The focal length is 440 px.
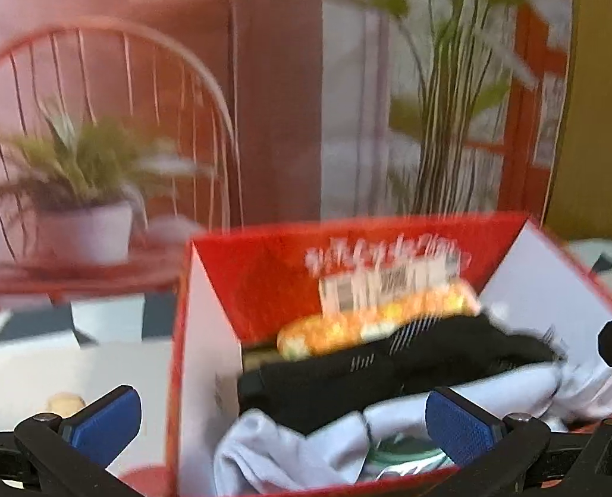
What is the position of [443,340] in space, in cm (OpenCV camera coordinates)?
(8.3, 5.4, 25.0)

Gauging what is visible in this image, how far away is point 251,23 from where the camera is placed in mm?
469

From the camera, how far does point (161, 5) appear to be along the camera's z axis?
0.43 m

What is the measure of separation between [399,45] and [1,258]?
62.7 cm

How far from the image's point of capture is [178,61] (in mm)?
475

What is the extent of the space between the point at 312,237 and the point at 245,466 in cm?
19.5

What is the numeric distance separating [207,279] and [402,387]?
0.18m

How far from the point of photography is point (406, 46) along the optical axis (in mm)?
512

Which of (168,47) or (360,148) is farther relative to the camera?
(360,148)

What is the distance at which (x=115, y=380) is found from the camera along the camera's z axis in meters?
0.36

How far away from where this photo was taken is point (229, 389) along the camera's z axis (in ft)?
0.97

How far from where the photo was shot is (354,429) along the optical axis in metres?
0.21

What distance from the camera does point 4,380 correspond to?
348mm

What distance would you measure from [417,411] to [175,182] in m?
0.44

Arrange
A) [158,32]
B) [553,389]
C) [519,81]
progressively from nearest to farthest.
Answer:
[553,389] < [158,32] < [519,81]

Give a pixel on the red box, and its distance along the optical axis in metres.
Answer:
[581, 277], 0.288 metres

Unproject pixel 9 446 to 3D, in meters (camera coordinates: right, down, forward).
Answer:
(-0.065, 0.043, 0.074)

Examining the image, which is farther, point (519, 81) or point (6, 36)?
point (519, 81)
